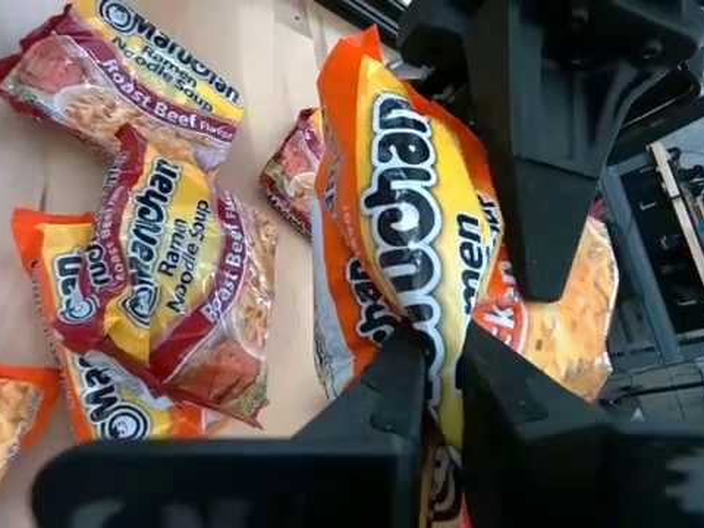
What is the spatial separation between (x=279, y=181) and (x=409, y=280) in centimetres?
28.5

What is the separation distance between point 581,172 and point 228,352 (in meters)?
0.195

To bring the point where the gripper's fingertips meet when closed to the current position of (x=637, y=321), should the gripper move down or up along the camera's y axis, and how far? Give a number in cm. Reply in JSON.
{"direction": "down", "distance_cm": 35.5}

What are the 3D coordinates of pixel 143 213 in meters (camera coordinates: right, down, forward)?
(-0.102, -0.025, 0.240)

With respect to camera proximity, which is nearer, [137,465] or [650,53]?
[137,465]

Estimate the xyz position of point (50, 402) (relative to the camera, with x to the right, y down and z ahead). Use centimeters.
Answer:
(-14.0, 6.5, 22.9)

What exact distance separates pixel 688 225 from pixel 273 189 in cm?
284.8

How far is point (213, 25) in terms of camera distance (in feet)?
1.311

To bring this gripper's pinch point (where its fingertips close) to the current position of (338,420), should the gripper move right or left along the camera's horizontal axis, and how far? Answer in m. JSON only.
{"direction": "left", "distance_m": 0.020}

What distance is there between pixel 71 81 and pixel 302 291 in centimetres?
20.1

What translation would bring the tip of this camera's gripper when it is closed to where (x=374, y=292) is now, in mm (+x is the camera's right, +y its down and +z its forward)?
(-12, -12, 0)

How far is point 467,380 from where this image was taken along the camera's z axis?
80 mm

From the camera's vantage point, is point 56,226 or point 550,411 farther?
point 56,226

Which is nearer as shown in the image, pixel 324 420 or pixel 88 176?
pixel 324 420

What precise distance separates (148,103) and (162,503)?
11.98 inches

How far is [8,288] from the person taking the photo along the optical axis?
0.246m

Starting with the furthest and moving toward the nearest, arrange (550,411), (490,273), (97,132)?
1. (97,132)
2. (490,273)
3. (550,411)

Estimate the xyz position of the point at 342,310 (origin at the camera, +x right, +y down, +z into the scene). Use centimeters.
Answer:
(-0.2, 1.1, 11.4)

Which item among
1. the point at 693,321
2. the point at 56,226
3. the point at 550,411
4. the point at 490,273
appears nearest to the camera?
the point at 550,411

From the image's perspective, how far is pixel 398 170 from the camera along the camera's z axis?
10.0cm

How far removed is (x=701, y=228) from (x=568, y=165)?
305.6 centimetres

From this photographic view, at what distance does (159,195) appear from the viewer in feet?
0.813

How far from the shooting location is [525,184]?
0.388ft

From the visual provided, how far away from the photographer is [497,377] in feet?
0.239

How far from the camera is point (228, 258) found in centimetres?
26.5

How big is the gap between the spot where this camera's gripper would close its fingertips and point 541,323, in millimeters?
34

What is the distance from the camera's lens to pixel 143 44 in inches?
11.93
